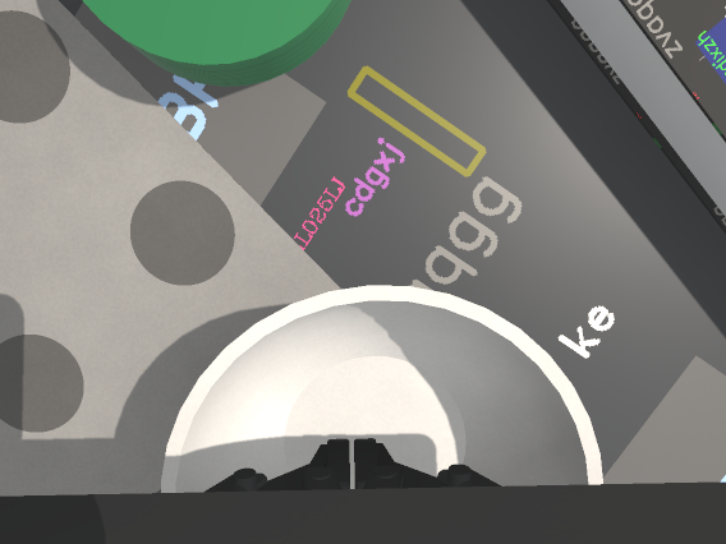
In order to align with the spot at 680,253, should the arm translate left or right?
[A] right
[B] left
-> A
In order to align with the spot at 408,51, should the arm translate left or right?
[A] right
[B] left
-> A
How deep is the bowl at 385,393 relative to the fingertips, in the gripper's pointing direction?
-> 9 millimetres.
